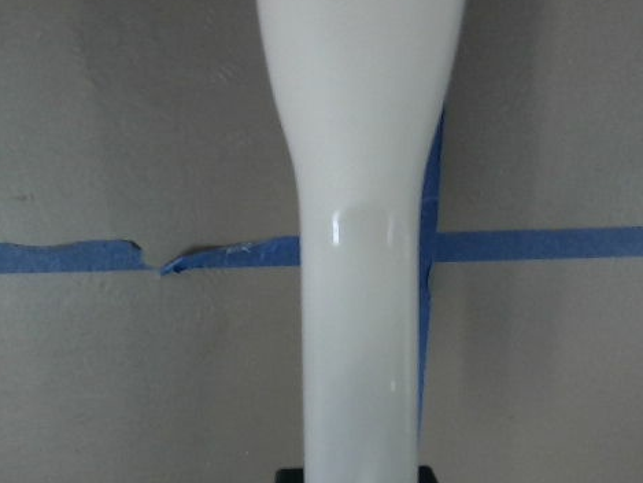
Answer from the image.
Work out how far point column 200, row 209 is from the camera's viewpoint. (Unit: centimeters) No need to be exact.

18 cm

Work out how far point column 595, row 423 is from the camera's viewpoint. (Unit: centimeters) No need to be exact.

22 cm

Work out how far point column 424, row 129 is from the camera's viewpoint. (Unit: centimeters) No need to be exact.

12 cm

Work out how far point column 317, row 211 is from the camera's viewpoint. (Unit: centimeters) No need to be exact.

12 cm

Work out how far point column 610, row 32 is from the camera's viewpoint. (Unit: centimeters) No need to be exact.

17 cm

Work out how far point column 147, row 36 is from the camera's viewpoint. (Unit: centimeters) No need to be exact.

17 cm

